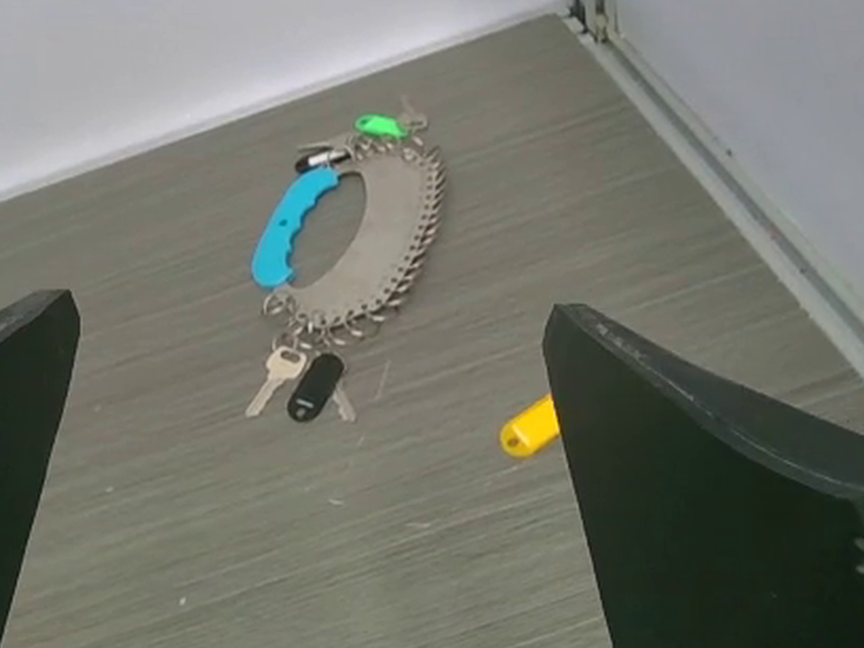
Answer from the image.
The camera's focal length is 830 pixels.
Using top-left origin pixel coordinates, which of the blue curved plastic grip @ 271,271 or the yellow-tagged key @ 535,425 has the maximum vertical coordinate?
the yellow-tagged key
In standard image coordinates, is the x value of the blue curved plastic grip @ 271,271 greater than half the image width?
no
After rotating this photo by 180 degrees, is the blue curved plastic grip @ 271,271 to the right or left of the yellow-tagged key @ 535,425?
right
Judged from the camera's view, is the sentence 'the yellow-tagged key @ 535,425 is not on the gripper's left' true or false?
true
